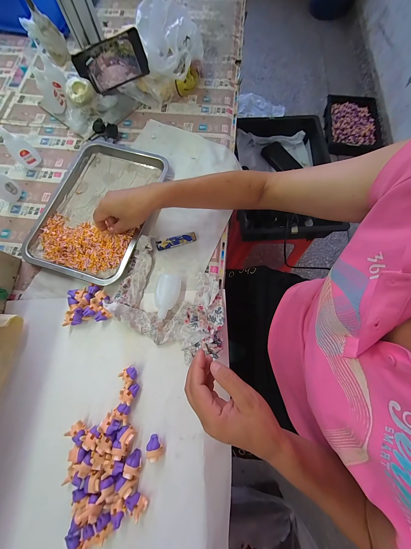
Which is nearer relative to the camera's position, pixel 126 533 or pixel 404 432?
pixel 404 432

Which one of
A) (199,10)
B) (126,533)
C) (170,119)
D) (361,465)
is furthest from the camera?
(199,10)

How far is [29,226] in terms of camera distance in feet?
1.413

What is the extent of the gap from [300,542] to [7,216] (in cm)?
130.9

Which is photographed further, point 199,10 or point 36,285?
point 199,10

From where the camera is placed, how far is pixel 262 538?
2.214 ft

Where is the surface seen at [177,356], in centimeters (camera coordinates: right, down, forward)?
(-4.9, 14.3, 35.2)

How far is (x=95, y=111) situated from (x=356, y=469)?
0.779 m

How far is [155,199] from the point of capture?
32.9 cm

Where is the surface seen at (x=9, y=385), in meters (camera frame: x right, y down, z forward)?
(-0.332, 0.186, 0.342)

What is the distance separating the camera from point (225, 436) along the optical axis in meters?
0.225

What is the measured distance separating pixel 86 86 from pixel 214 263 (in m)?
0.508

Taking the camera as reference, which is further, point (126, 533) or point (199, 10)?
point (199, 10)

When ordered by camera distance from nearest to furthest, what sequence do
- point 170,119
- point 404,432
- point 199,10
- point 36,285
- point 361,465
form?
point 404,432 < point 361,465 < point 36,285 < point 170,119 < point 199,10

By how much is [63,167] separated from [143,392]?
519mm

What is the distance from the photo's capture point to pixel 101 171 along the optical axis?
1.527 feet

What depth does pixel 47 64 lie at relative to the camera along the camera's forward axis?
17.85 inches

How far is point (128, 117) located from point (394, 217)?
59.7 cm

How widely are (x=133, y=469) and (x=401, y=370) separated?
36.1 cm

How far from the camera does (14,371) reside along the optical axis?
349 mm

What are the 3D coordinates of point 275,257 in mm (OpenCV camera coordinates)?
(390, -96, 1127)

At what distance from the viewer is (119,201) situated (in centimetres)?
32.8

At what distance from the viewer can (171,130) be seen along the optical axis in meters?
0.498
